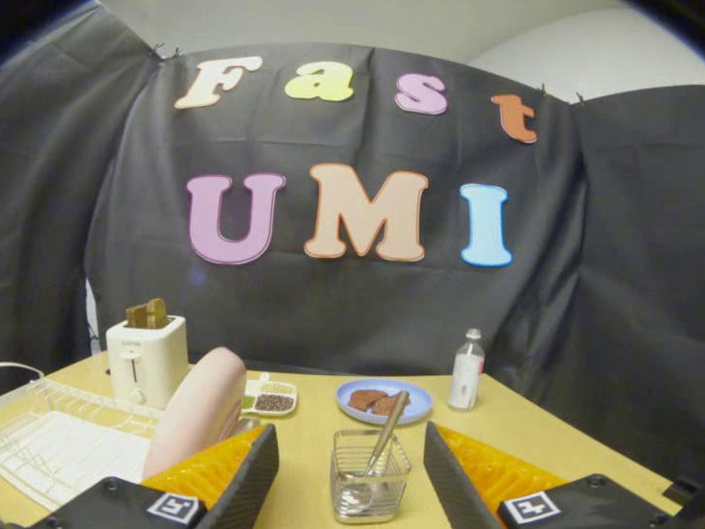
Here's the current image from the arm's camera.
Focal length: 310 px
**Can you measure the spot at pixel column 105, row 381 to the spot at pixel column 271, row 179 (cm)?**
76.7

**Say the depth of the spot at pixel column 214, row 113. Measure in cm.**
84.0

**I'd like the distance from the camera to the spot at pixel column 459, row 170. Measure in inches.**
38.5

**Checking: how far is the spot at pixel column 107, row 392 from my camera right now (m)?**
0.472

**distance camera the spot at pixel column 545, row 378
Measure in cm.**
95.0

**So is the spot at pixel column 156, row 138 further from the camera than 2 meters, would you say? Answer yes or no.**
No.

